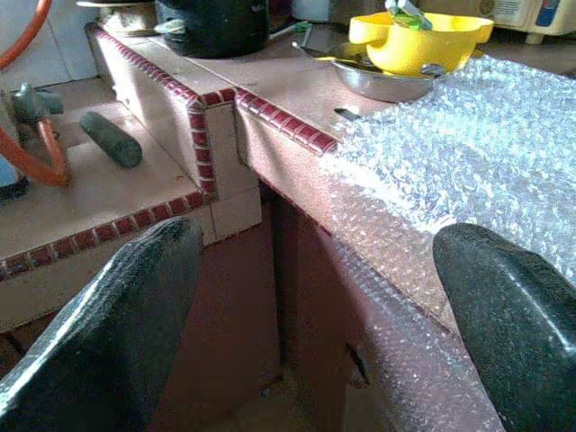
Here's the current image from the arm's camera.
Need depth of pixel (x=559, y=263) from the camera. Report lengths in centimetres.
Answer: Close to 14.7 cm.
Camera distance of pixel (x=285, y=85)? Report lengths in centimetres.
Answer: The depth is 37.3 cm.
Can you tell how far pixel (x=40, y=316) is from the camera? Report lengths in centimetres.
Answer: About 36.4 cm from the camera.
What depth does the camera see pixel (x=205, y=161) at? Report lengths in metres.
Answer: I'd say 0.386 m.
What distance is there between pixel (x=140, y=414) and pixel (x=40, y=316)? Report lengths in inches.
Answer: About 14.8 in apart.
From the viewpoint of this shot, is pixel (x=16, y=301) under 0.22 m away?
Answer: No
